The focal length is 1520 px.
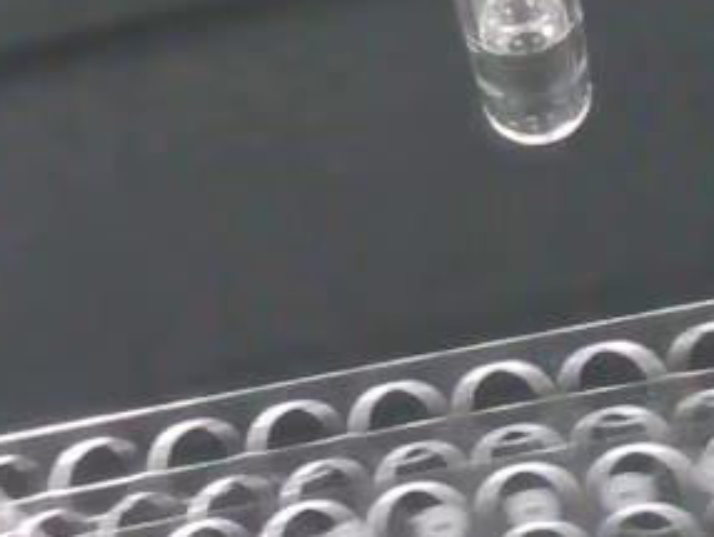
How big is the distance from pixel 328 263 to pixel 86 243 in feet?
0.26

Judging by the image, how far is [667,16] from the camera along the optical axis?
48.0 cm

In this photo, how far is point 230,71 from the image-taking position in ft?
1.64

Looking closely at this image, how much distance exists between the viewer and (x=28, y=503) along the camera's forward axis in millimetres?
412

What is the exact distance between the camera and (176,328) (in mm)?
455

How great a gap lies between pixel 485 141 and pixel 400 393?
0.289ft

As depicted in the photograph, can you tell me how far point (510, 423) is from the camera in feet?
1.37

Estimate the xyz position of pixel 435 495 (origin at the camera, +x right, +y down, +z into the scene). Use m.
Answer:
(0.020, 0.060, 0.412)

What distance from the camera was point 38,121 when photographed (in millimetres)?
505

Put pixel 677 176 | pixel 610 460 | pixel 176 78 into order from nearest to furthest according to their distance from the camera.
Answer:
pixel 610 460 → pixel 677 176 → pixel 176 78

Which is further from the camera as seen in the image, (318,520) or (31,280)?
(31,280)

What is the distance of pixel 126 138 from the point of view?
0.49 metres

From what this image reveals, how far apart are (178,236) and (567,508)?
0.15 metres

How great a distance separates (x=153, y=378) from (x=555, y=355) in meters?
0.12

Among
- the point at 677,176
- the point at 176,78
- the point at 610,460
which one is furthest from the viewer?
the point at 176,78

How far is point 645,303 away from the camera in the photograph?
43.2 centimetres

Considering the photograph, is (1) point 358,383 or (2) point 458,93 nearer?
(1) point 358,383

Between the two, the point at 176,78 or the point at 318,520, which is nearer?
the point at 318,520

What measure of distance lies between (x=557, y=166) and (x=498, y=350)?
6.4 cm

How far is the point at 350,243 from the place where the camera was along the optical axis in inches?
18.07

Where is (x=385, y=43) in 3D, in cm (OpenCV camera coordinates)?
(1.0, -7.3, 49.5)

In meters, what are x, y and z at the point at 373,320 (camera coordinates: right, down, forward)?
(0.005, 0.015, 0.445)

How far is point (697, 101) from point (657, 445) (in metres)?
0.11
